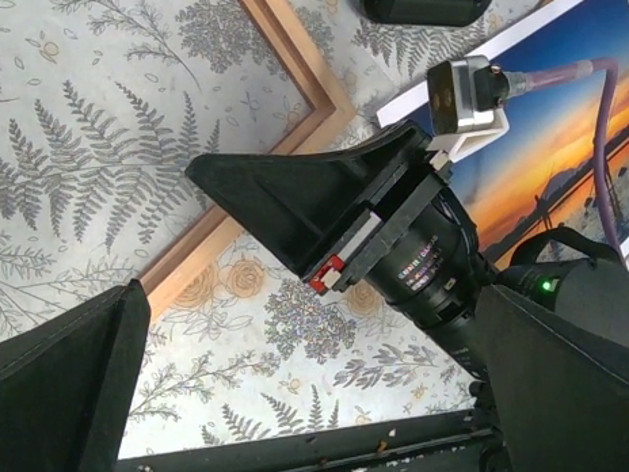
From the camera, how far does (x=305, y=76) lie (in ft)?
1.355

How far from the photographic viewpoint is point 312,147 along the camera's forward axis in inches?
16.48

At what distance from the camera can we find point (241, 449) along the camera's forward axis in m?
0.414

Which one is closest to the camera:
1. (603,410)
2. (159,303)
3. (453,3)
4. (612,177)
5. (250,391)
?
(603,410)

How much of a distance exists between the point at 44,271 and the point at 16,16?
142mm

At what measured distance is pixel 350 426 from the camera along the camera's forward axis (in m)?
0.468

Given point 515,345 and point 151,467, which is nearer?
point 515,345

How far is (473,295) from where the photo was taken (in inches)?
12.33

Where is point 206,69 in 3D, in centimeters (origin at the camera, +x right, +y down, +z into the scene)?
(-7.0, -10.9, 37.8)

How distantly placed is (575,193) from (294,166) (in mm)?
411

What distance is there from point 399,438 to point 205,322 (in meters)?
0.215

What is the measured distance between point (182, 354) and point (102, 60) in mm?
190

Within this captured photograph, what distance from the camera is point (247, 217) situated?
1.002ft

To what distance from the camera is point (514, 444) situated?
12.4 cm

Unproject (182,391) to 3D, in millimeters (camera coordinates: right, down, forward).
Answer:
(-86, 101, 385)

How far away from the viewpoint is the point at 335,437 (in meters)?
0.460

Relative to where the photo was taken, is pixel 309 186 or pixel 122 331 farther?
pixel 309 186

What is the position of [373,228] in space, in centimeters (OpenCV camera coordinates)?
(3.0, -0.4, 29.3)

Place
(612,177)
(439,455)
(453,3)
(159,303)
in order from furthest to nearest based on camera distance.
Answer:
(612,177) → (439,455) → (453,3) → (159,303)

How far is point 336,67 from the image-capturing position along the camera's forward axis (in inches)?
17.15

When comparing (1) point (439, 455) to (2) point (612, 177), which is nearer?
(1) point (439, 455)

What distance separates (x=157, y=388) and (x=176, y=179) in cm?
13.4

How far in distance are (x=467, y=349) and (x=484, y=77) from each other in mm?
148
